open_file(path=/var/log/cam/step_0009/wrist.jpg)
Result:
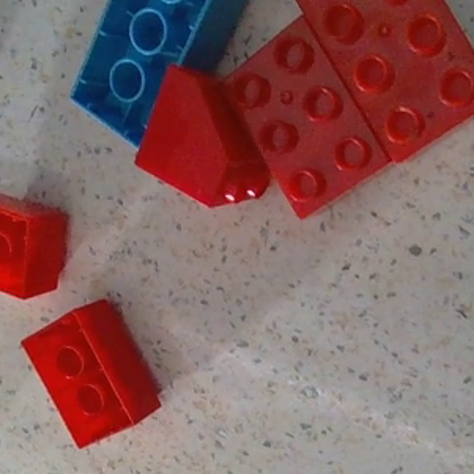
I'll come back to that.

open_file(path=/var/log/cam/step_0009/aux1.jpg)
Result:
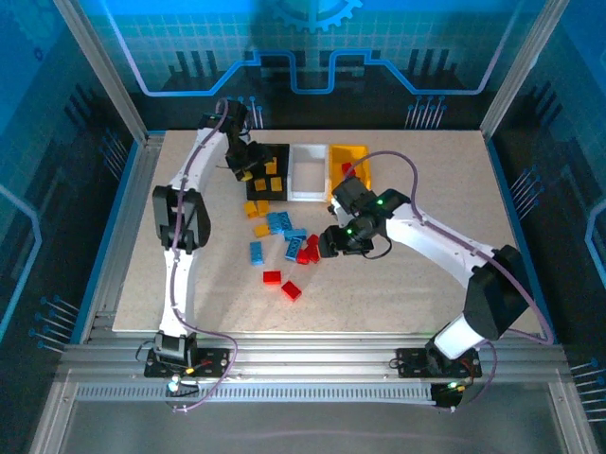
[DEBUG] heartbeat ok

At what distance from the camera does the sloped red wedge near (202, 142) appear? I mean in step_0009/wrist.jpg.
Approximately 17.7 centimetres.
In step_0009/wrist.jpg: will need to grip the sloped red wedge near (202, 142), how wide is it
Around 3.5 centimetres, I'd say.
